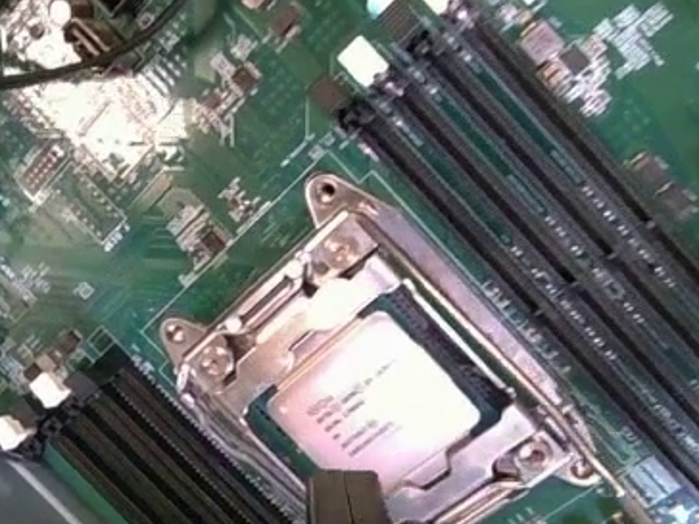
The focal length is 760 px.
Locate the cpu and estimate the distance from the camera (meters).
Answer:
(373, 398), 0.190 meters

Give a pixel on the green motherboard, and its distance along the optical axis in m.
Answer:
(171, 150), 0.188 m

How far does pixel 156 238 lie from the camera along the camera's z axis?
195 millimetres

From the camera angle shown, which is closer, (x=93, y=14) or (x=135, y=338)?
(x=93, y=14)

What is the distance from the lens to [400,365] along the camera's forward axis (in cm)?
18.7

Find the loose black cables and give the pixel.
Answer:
(175, 8)

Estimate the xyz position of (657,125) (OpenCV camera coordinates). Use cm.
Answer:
(6.7, -3.0, 17.2)

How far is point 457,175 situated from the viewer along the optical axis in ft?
0.580

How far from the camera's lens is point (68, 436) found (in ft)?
0.687

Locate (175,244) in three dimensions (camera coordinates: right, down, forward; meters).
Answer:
(-0.046, -0.004, 0.195)

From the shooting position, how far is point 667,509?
195 millimetres

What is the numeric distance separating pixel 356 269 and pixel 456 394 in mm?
39

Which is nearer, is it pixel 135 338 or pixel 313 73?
pixel 313 73

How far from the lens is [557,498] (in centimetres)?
19.8

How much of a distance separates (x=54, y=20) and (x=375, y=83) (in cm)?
7.5

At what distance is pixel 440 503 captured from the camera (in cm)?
19.7

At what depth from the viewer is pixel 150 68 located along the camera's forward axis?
0.183 m

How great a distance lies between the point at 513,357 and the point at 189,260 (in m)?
0.086

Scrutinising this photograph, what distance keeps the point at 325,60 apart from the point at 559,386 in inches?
3.82
